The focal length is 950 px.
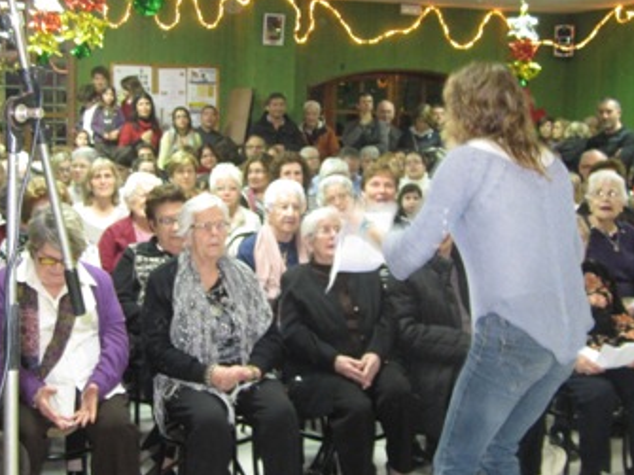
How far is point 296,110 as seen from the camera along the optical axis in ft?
34.4

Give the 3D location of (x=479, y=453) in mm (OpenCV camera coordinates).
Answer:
(370, 493, 2225)

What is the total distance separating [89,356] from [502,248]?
1.50 m

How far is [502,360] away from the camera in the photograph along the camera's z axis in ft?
7.06

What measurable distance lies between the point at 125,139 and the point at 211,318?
547cm

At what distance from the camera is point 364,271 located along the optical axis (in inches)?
130

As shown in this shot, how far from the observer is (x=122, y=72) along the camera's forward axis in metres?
9.93

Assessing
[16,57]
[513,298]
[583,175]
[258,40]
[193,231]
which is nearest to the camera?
[16,57]

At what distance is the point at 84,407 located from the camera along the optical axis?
2902 millimetres

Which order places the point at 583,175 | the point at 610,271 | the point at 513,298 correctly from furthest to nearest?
the point at 583,175 → the point at 610,271 → the point at 513,298

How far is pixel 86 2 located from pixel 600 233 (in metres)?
2.87

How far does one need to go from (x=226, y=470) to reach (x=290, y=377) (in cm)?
51

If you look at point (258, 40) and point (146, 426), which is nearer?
point (146, 426)

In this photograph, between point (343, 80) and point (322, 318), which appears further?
point (343, 80)

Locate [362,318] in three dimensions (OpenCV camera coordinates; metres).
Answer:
(0.15, 0.28, 3.32)

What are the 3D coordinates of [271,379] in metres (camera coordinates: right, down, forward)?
(-0.15, 0.48, 3.21)

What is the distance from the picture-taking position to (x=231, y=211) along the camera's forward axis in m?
4.51

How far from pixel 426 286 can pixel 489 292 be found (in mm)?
1289

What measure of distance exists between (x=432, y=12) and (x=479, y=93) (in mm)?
9198

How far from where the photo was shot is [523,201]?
7.00 ft

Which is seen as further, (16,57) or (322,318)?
(322,318)

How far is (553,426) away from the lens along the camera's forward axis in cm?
375

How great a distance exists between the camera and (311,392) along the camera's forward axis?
318 cm
